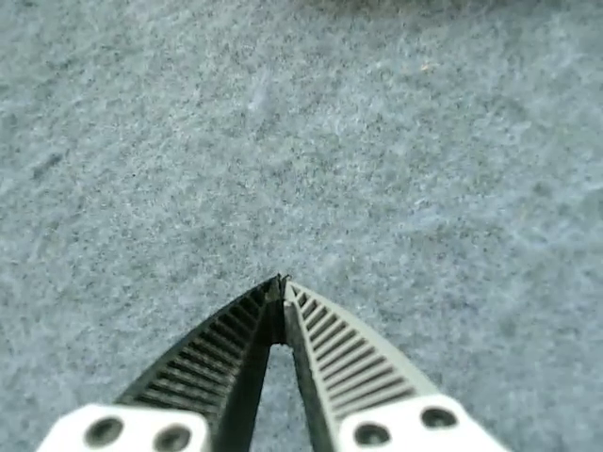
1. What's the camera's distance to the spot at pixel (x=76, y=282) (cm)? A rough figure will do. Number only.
16
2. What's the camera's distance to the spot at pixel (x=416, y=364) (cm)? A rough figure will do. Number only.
13
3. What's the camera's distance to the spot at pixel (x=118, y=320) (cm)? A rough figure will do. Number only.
16
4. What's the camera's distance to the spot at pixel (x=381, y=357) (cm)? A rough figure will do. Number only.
9
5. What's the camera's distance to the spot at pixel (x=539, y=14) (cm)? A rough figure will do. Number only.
14
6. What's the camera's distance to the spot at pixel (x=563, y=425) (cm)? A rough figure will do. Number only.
12
